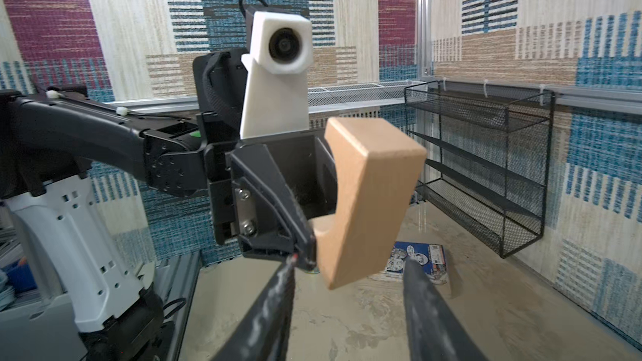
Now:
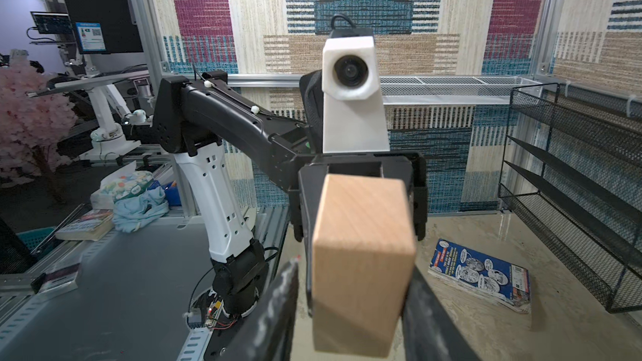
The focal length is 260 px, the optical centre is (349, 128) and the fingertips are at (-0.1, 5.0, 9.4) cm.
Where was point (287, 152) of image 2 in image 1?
[167, 143]
